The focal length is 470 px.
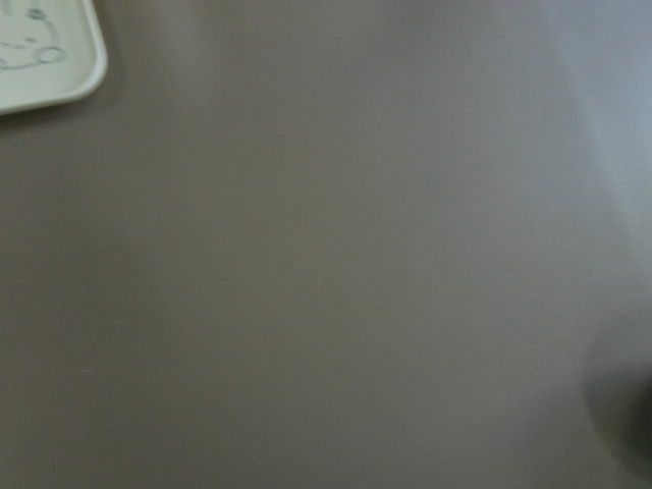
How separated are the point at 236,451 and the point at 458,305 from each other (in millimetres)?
189

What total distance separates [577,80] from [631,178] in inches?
3.77

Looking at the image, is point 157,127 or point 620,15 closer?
point 157,127

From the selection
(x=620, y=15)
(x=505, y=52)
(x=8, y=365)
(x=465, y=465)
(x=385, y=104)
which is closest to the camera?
(x=8, y=365)

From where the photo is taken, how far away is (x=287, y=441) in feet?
1.053

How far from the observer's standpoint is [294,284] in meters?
0.340

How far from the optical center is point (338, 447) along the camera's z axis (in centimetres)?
32.6

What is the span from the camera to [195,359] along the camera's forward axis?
321 mm

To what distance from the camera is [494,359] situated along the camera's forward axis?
0.354 m

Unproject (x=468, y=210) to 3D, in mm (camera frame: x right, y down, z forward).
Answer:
(111, -29, 372)

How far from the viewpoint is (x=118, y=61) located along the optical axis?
1.144ft

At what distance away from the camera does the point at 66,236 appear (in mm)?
322

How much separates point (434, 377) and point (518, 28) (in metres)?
0.305

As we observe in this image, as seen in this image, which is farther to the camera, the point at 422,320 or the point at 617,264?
the point at 617,264

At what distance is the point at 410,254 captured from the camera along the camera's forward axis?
35.8 centimetres

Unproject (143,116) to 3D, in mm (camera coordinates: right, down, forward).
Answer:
(-133, -95, 344)

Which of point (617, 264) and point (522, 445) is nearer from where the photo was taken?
point (522, 445)

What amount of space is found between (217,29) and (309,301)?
22.1 centimetres

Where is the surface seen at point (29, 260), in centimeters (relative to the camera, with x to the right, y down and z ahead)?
(-19.8, 0.9, 31.5)

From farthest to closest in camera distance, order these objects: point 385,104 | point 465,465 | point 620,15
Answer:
point 620,15 > point 385,104 > point 465,465

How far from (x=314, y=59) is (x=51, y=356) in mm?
284

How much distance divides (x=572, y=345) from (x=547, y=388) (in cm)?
3.9

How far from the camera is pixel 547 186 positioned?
0.386 metres
